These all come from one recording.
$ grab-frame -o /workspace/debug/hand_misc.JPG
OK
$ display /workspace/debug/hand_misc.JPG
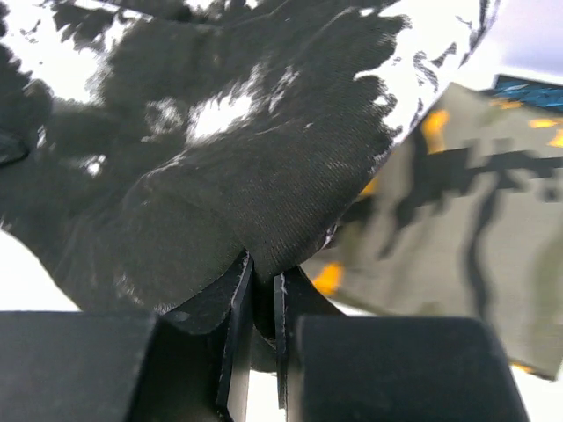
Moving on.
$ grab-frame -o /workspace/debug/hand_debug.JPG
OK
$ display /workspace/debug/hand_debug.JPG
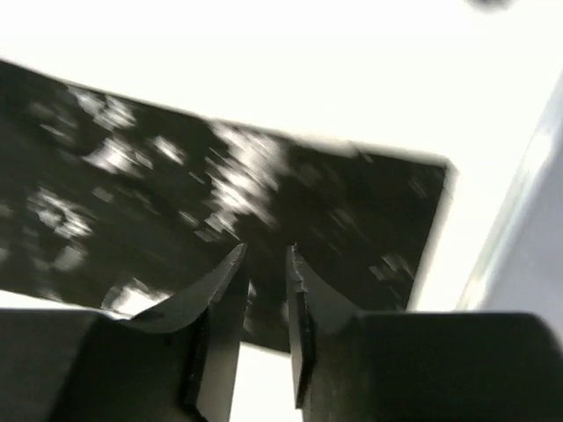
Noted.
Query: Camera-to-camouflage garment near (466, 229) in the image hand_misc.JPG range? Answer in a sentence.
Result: The distance between the camera and the camouflage garment near (466, 229) in the image hand_misc.JPG comes out to 29.9 centimetres.
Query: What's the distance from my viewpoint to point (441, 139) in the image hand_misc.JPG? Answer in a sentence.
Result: From where the picture was taken, point (441, 139) in the image hand_misc.JPG is about 31.8 centimetres away.
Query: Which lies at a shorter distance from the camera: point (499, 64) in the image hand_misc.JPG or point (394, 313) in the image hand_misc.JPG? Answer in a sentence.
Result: Out of point (499, 64) in the image hand_misc.JPG and point (394, 313) in the image hand_misc.JPG, closest to the camera is point (394, 313) in the image hand_misc.JPG.
